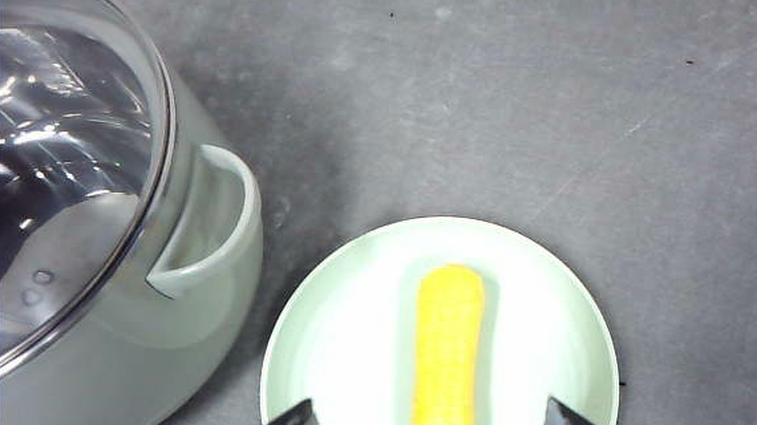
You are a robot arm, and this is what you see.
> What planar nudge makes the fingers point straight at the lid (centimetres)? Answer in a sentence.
You point straight at the lid after moving 20.1 centimetres to the left and 6.4 centimetres up.
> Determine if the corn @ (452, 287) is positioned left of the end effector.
No.
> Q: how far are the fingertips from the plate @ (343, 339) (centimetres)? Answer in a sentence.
The separation between the fingertips and the plate measures 23.9 centimetres.
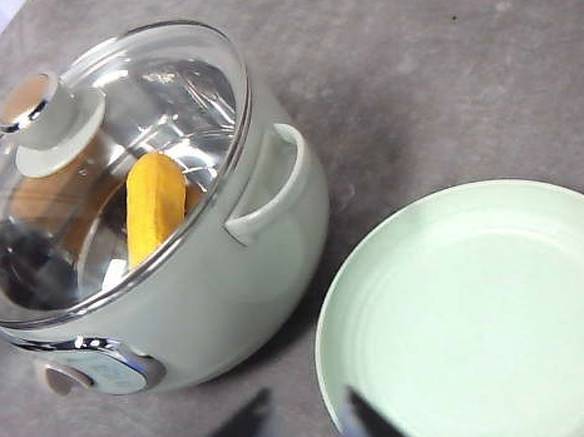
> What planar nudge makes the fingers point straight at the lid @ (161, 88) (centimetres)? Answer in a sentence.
You point straight at the lid @ (161, 88) after moving 11.1 centimetres to the left and 6.2 centimetres up.
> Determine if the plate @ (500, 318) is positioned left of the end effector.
No.
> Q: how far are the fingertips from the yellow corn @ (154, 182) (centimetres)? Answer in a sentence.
The separation between the fingertips and the yellow corn @ (154, 182) measures 32.7 centimetres.
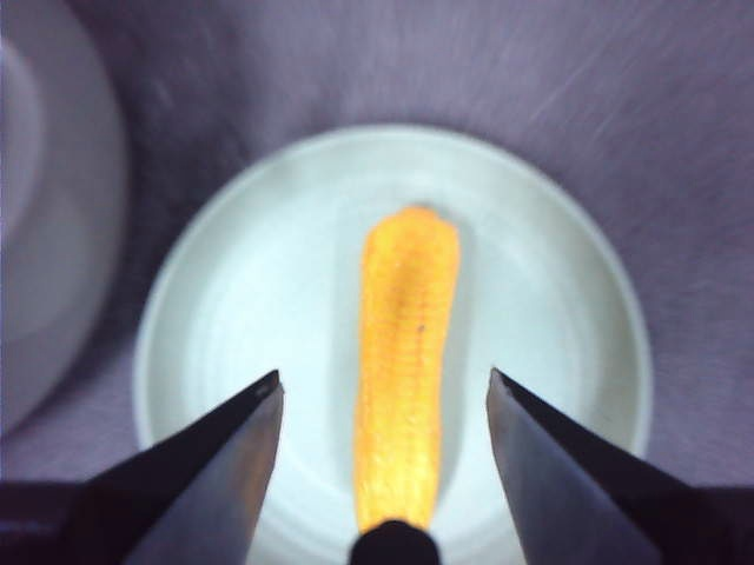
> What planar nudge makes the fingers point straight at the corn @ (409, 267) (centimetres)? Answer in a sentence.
You point straight at the corn after moving 0.9 centimetres to the right and 0.5 centimetres up.
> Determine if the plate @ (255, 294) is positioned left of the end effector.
Yes.
